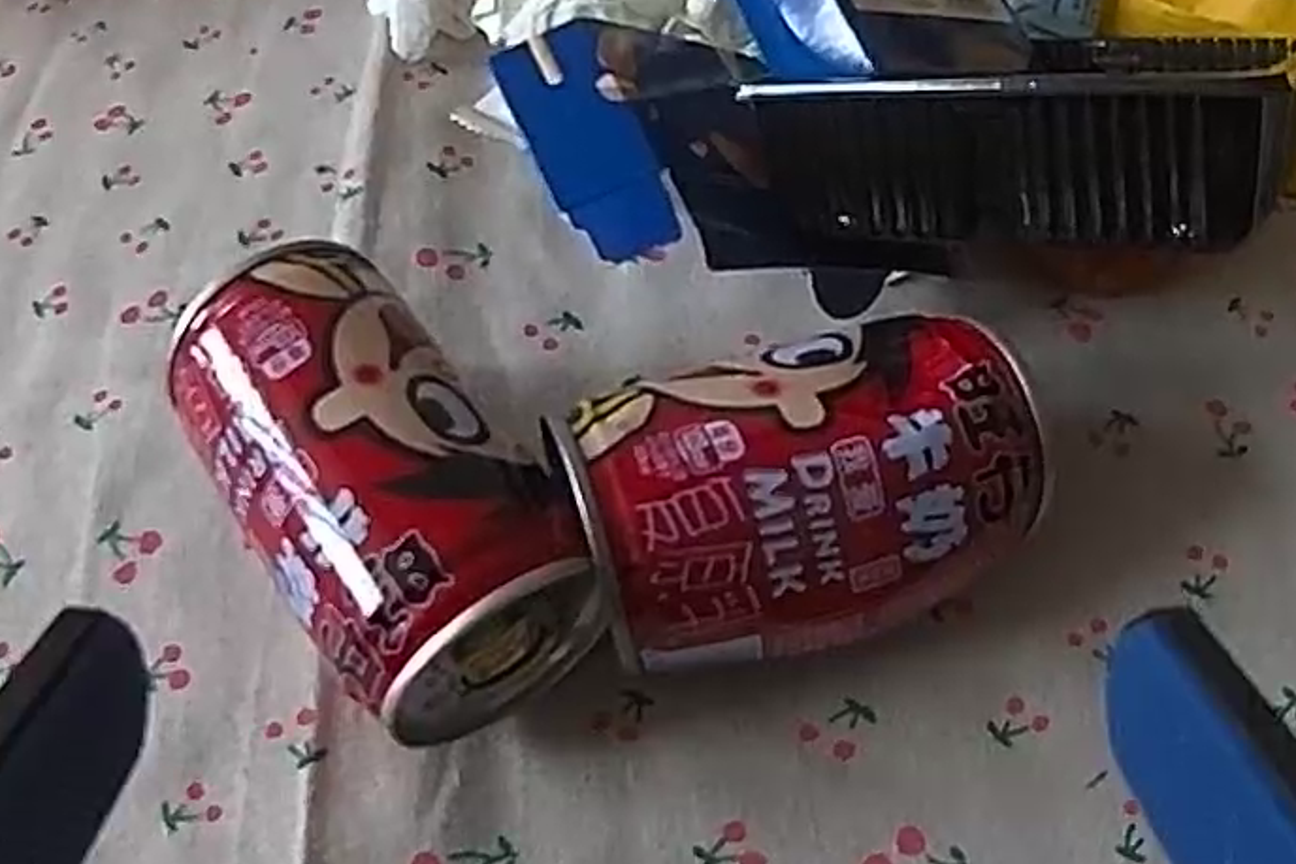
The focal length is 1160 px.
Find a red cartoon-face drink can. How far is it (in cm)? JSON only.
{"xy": [436, 561], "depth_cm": 17.3}
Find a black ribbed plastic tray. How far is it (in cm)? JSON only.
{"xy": [1157, 145], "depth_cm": 18.6}
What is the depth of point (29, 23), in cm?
36.7
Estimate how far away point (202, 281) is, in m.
0.278
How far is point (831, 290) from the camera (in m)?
0.252
